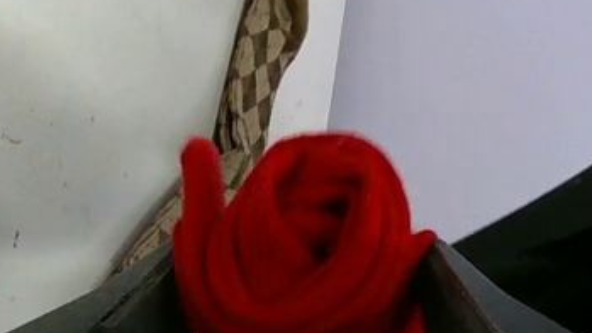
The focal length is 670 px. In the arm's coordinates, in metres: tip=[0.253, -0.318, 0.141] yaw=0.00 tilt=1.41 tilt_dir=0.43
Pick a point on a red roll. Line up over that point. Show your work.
Red roll: at (301, 270)
Spot straight below the gripper: (308, 249)
Offset right in the picture ~ -0.022 m
Offset up in the picture ~ 0.010 m (as if seen from straight overhead; perspective puts the point's pixel below the landing spot)
Picture right, in the arm's axes = (cos(yaw), sin(yaw)) = (cos(0.00), sin(0.00)) = (1.000, 0.000)
Picture up, in the arm's axes = (-sin(yaw), cos(yaw)) = (0.000, 1.000)
Move = offset right * picture right + offset up * picture up = -0.022 * (1.000, 0.000) + 0.010 * (0.000, 1.000) = (-0.022, 0.010) m
Goal = tip + move = (0.253, -0.318) + (-0.022, 0.010) = (0.231, -0.308) m
Distance to move = sqrt((-0.022)**2 + 0.010**2) = 0.024 m
Lined up to begin with (within 0.02 m)? 0.024 >= 0.02, so no
